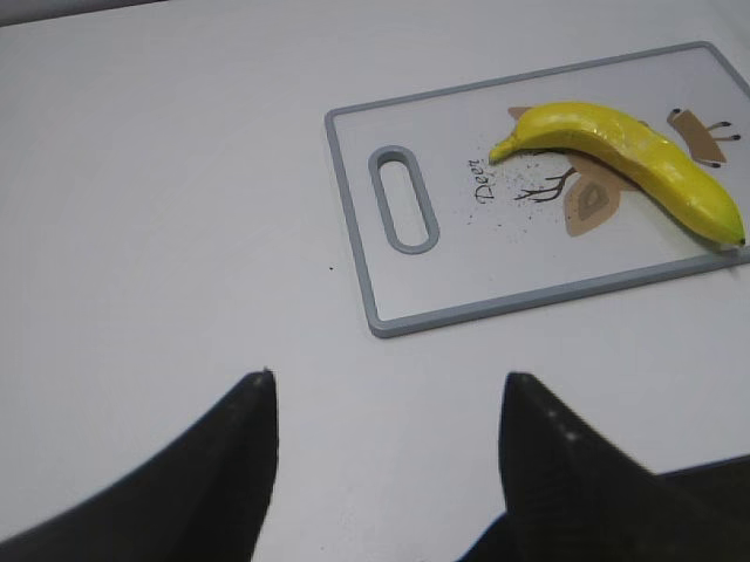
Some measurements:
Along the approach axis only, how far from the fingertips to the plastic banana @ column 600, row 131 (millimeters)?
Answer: Still 325 millimeters.
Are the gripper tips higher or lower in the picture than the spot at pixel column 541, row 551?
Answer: The gripper tips are higher in the picture.
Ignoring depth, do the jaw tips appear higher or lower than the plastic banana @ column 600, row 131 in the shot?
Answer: The jaw tips are lower in the shot.
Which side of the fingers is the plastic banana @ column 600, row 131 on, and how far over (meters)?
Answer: 0.157 meters to the right, approximately.
